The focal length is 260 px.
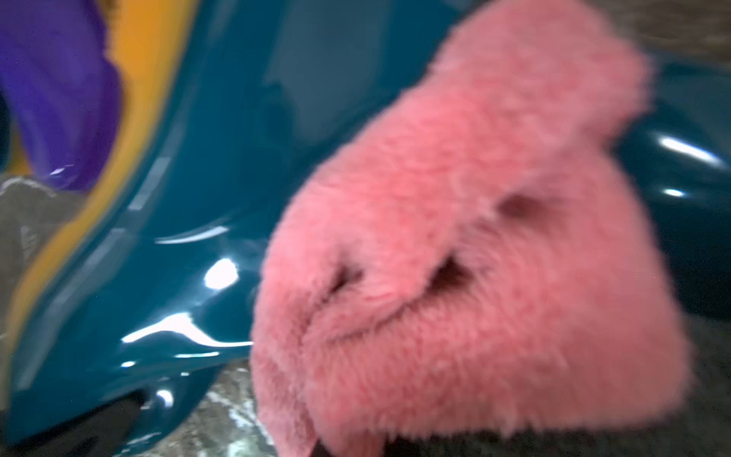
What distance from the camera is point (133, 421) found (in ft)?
0.389

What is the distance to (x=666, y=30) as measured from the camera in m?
0.090

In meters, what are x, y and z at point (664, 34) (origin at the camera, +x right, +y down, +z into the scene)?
(0.107, -0.064, 0.090)

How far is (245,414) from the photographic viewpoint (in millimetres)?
176

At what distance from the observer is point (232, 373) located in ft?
0.583

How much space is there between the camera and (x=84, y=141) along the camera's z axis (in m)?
0.169

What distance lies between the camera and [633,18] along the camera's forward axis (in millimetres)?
94

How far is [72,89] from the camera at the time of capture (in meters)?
0.159

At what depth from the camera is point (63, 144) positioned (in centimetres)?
16.6

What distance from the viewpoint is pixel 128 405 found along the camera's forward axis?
115 millimetres
